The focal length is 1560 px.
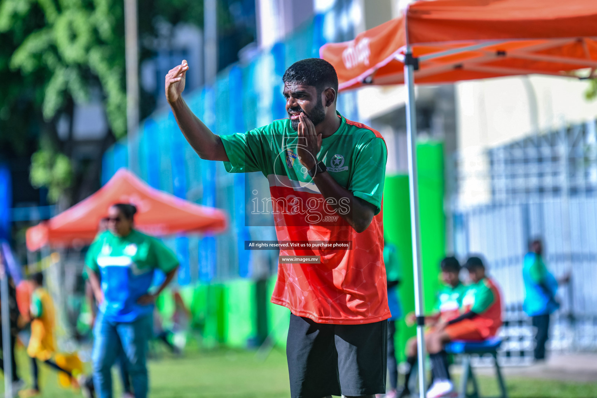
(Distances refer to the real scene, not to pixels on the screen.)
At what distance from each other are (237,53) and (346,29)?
131 feet

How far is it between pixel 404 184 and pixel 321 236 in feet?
44.2

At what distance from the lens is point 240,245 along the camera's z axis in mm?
30734

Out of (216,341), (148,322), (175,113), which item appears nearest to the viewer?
(175,113)

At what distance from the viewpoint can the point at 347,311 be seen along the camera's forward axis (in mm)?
6629

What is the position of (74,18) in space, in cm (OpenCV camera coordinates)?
(-785, -630, 5447)

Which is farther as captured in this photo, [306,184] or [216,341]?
[216,341]

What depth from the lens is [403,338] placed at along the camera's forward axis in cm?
1952

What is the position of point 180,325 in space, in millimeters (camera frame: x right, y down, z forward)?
(-2627, 2817, 34562)

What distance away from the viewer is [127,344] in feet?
42.5

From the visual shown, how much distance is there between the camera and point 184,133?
6.48 metres

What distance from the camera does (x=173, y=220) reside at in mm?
27531

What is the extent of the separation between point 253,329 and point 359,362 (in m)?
25.8

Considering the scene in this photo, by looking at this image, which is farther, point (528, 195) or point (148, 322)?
point (528, 195)

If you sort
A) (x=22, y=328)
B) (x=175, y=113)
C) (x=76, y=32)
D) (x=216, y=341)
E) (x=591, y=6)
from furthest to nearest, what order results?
(x=76, y=32) > (x=216, y=341) > (x=22, y=328) > (x=591, y=6) > (x=175, y=113)

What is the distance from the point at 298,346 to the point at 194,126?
1154 millimetres

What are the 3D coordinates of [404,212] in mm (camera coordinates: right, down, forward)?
(1351, 177, 19937)

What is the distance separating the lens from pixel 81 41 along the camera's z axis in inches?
2128

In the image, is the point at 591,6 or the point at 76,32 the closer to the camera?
the point at 591,6

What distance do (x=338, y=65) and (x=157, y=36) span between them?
50.4 m

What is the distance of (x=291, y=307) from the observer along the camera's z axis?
22.7 ft

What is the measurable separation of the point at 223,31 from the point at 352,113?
38.4 meters

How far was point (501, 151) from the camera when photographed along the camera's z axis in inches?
1040
